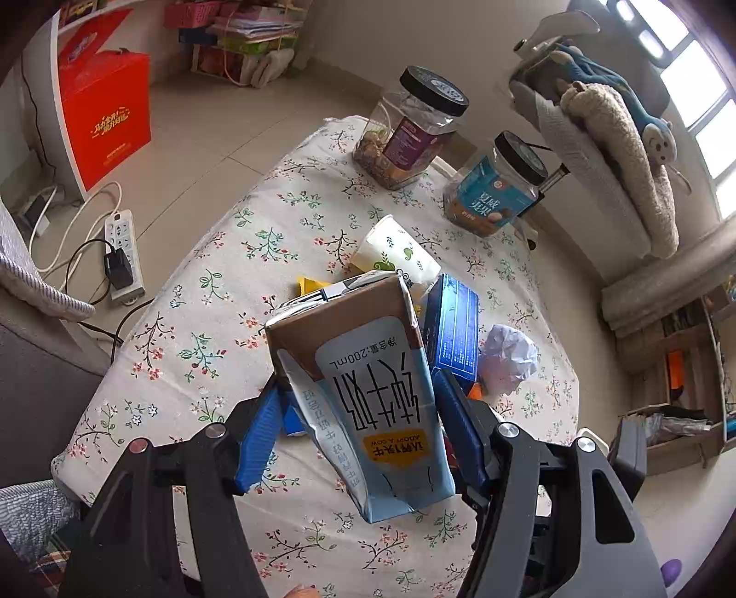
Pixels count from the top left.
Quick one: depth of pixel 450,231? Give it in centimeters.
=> 40.5 cm
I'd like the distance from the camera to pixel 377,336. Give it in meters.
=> 0.096 m
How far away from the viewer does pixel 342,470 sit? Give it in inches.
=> 4.1 in
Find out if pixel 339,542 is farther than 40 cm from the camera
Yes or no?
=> No
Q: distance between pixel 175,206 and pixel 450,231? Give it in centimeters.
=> 58.8 cm
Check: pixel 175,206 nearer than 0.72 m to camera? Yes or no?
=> Yes
